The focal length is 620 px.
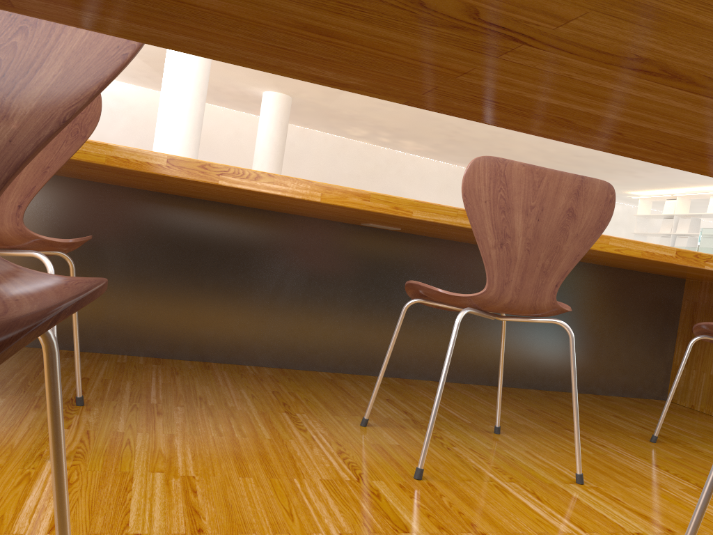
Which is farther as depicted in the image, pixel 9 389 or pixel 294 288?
pixel 294 288

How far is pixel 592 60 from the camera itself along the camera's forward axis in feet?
1.02

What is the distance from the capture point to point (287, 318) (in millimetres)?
2231

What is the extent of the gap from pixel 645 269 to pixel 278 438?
175 cm

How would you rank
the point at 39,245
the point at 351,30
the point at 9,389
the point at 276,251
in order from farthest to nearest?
the point at 276,251
the point at 9,389
the point at 39,245
the point at 351,30

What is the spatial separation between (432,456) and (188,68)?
5265 millimetres

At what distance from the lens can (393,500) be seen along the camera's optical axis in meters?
1.15

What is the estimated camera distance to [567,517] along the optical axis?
120cm

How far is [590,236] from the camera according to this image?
141 cm

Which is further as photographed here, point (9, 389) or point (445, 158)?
point (445, 158)

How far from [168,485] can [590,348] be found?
2061 mm

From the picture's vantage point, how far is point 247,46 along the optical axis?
1.22 feet

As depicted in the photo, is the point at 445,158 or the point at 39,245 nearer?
the point at 39,245

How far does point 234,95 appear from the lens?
368 inches

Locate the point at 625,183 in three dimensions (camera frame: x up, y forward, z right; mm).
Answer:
(1430, 10525, 4587)

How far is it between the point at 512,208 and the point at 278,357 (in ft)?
3.88

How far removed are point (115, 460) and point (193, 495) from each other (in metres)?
0.20

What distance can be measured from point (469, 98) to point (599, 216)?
110 centimetres

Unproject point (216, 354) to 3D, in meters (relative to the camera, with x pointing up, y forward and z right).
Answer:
(-0.31, 2.16, -0.49)

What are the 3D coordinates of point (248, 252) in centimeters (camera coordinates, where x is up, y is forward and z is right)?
(5, 217, -38)

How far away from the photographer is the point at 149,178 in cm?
153

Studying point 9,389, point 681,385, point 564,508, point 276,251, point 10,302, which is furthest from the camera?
point 681,385

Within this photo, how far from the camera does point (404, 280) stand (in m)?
2.36
